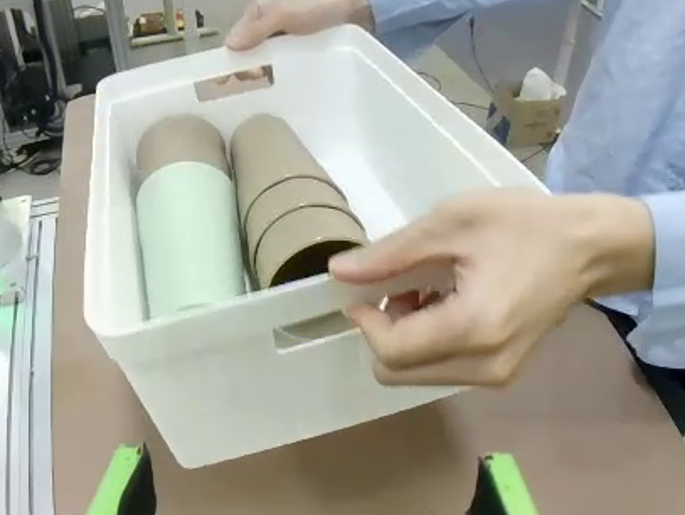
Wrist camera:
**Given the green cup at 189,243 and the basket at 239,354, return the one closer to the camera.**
the basket

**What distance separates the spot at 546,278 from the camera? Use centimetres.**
Maybe 25.9 cm.

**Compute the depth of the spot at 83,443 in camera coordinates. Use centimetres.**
Roughly 50.4 cm from the viewpoint.

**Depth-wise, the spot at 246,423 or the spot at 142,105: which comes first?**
The spot at 246,423 is closest.

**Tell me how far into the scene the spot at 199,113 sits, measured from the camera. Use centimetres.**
56.1 cm or so.

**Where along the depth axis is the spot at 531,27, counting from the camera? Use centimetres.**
Its depth is about 352.4 cm.

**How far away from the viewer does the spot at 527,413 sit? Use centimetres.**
55.4 cm from the camera.

